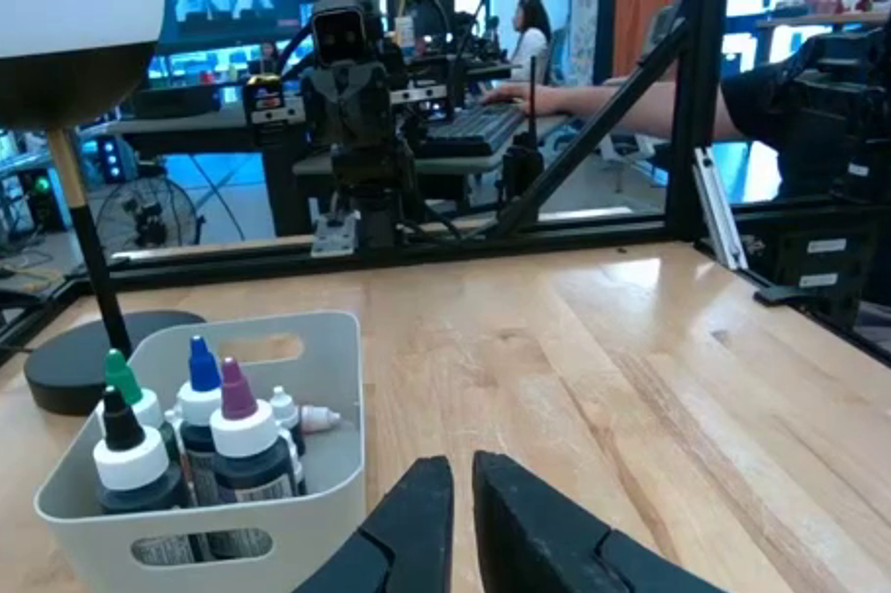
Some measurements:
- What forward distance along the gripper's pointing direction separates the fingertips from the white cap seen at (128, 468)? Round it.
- Close to 0.13 m.
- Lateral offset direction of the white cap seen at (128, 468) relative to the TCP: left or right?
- That's left.
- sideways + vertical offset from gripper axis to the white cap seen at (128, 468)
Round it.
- Shift 0.12 m to the left and 0.07 m down.
